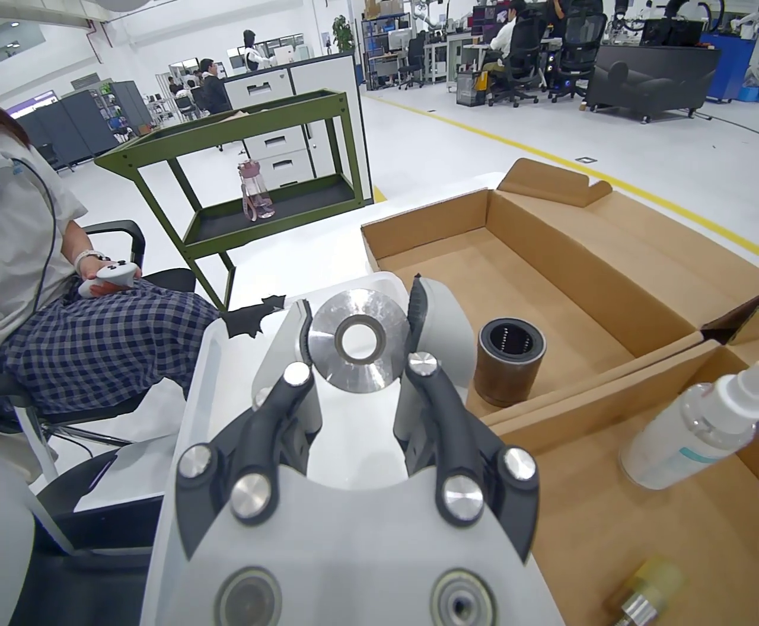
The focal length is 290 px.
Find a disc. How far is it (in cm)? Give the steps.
Position in the image: (332, 323)
Opposite edges: (351, 392), (364, 288)
Size in the image = √((364 - 351)² + (392 - 288)²) = 105 px
Actual size ≈ 4.2 cm
Distance from the camera = focal length · actual size / size in the image = 290 · 4.2 / 105 = 11.6 cm
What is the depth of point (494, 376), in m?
0.231
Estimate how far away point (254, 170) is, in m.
1.106
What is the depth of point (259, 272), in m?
0.511
